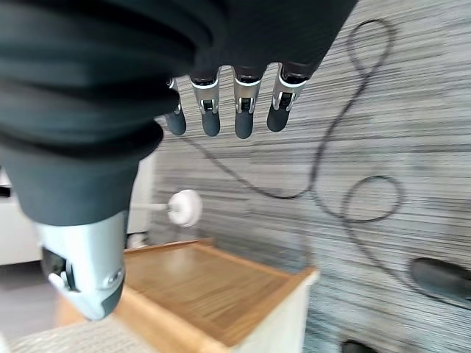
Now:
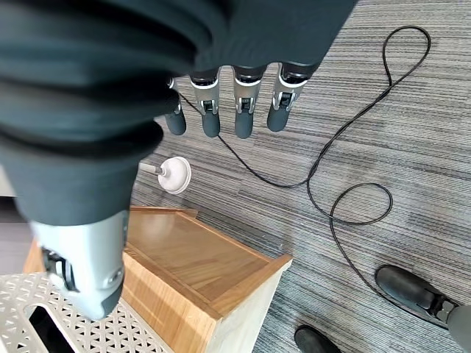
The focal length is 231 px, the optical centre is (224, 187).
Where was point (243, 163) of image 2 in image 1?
[246, 183]
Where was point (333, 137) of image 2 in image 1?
[324, 139]
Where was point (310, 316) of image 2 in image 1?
[352, 329]
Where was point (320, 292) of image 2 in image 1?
[355, 300]
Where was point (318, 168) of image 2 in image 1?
[317, 172]
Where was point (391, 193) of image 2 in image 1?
[399, 181]
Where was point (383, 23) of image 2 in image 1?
hidden
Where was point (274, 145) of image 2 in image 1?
[270, 160]
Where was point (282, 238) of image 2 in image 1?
[300, 250]
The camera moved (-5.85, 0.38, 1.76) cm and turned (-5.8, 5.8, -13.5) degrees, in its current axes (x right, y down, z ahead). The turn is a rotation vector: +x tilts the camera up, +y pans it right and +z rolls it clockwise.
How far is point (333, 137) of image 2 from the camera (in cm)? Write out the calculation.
In image 1: (324, 139)
Lens distortion: small
Without the rotation = (324, 139) rotated by (5.8, -5.8, 13.5) degrees = (310, 138)
Parallax in x = 310 - 333 = -23 px
Pixels from centre = 310 - 224 = 86 px
Depth = (focal length × move right - pixels from centre × move ahead) / parallax = (231 × (-5.85) - 86 × 1.76) / (-23) = (-1351.35 - 151.36) / (-23) = -1502.71 / (-23) = 65.3 cm
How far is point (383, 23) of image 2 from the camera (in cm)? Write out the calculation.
In image 1: hidden, so can't triangulate
Depth ≈ 63.4 cm
